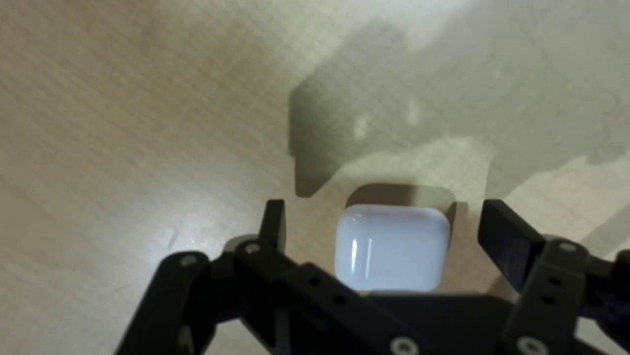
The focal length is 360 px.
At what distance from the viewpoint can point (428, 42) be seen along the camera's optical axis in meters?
0.157

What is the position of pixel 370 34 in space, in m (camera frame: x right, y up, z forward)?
(0.024, 0.062, 0.157)

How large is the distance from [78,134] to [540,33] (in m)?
0.215

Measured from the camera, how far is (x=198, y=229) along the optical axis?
185 millimetres

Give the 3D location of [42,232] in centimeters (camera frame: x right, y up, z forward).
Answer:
(-14.2, -2.8, 18.7)

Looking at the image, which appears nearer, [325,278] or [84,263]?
[325,278]

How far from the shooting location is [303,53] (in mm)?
160

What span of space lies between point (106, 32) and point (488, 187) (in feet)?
0.623

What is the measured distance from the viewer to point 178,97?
0.166 m

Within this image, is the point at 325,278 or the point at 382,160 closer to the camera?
the point at 325,278

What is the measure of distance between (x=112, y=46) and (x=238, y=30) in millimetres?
57

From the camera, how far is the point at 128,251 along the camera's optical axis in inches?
7.47

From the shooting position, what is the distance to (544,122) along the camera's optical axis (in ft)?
0.544

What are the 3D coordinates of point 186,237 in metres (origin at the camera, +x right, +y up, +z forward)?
(-0.067, -0.031, 0.187)

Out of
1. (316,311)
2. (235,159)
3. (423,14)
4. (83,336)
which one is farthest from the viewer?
(83,336)

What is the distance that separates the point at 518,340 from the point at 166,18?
0.555 feet

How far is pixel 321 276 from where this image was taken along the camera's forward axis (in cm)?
9.4

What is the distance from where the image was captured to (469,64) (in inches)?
6.27

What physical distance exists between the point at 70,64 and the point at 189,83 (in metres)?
0.054

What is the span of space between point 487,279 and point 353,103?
0.383 ft

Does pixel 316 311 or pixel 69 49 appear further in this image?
pixel 69 49

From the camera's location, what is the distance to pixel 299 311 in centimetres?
8.8

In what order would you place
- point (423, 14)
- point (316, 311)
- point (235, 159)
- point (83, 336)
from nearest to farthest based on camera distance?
point (316, 311) → point (423, 14) → point (235, 159) → point (83, 336)
